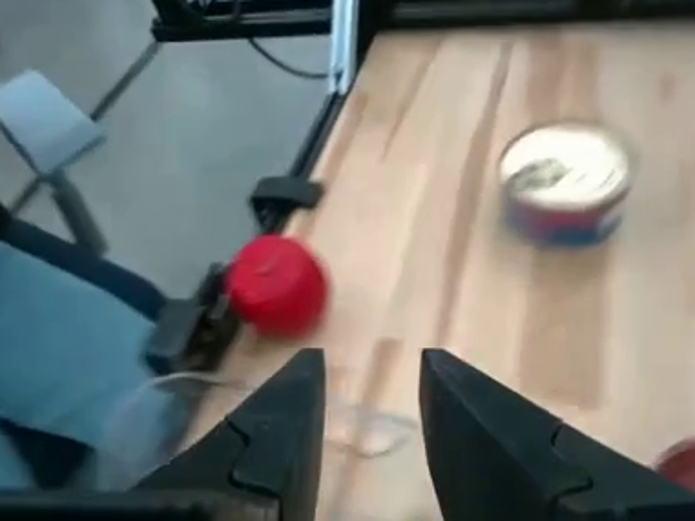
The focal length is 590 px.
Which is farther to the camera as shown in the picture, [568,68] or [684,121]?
[568,68]

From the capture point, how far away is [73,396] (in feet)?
2.304

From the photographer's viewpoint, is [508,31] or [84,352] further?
[84,352]

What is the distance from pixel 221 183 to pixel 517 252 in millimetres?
1509

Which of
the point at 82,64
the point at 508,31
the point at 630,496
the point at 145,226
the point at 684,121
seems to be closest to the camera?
the point at 630,496

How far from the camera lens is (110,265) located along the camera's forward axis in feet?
2.873

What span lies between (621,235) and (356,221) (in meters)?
0.184

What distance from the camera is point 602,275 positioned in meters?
0.388

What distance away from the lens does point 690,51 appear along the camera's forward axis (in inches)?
20.54

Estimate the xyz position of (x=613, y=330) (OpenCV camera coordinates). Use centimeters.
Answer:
(15.8, 4.2, 36.0)

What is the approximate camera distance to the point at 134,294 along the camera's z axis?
0.837 m

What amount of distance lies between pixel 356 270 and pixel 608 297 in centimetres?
16.4

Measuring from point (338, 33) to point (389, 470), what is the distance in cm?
41.4

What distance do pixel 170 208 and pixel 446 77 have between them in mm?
1372

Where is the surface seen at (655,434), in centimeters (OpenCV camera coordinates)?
(16.1, 9.1, 31.6)

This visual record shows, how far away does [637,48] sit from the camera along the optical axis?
0.539m

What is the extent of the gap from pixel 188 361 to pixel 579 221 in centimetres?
26.2

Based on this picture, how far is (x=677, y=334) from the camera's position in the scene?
352 mm

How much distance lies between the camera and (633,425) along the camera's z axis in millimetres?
322

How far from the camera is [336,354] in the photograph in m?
0.382

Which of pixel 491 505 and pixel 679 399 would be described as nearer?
pixel 491 505

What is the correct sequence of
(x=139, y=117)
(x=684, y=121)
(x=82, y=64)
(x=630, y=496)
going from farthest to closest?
(x=82, y=64) > (x=139, y=117) > (x=684, y=121) > (x=630, y=496)

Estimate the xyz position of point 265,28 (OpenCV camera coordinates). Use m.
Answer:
(-0.094, -0.265, 0.674)
